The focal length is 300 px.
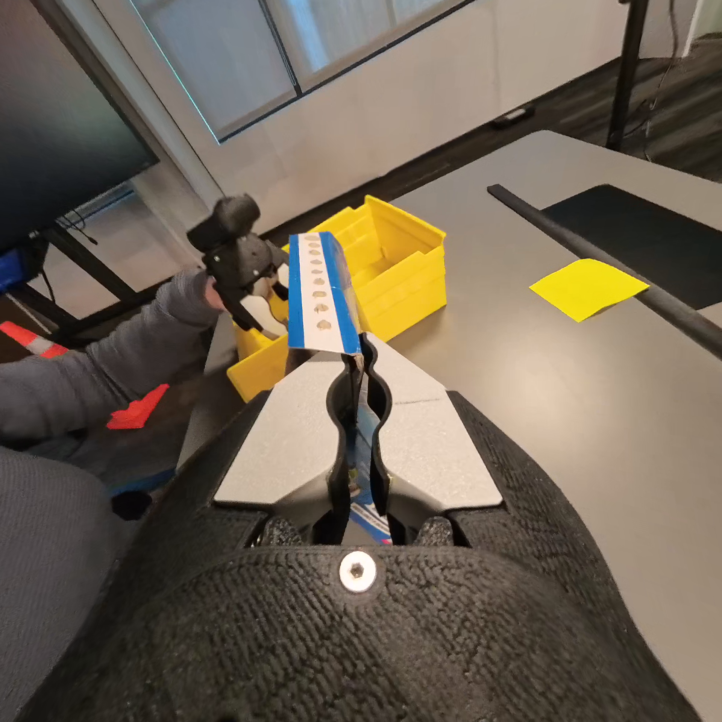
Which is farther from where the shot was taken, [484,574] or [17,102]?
[17,102]

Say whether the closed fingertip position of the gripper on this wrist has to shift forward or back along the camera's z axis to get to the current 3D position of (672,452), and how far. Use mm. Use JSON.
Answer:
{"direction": "forward", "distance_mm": 70}

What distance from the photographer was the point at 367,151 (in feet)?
8.157

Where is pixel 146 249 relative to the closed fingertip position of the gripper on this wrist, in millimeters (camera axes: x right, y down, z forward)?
(-1885, -963, 2509)

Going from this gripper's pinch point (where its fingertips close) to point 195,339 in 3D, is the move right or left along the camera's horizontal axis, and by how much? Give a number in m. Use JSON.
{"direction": "left", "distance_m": 0.241}

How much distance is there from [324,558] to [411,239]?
1.361ft

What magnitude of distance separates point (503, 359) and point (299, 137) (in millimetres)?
2747

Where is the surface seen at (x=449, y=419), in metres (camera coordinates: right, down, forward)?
(0.025, 0.016, 0.085)

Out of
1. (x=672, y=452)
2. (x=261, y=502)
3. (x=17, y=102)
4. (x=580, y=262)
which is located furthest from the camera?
(x=17, y=102)

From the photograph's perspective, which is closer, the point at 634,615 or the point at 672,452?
the point at 634,615

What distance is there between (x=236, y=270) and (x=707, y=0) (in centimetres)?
374.5

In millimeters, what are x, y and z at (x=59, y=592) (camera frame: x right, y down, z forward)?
(-273, 210, 274)

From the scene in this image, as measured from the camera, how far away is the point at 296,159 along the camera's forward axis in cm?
244.8

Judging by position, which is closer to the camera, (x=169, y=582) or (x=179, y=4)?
(x=169, y=582)

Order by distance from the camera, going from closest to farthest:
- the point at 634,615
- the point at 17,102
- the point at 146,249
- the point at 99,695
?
the point at 99,695 → the point at 634,615 → the point at 17,102 → the point at 146,249

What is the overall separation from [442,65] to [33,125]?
8.126 feet

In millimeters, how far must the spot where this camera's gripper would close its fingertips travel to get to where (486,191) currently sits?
543

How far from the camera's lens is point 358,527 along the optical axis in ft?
0.895

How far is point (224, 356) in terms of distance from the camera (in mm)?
534

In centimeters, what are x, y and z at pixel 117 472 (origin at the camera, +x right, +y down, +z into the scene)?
(-123.2, 56.5, 153.1)

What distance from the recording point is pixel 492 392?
0.306 metres

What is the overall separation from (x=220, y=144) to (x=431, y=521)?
118.73 inches

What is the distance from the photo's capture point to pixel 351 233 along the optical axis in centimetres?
49.1

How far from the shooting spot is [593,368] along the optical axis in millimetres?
283

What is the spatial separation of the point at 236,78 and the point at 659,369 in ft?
9.621

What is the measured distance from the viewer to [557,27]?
85.02 inches

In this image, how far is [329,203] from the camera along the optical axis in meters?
2.736
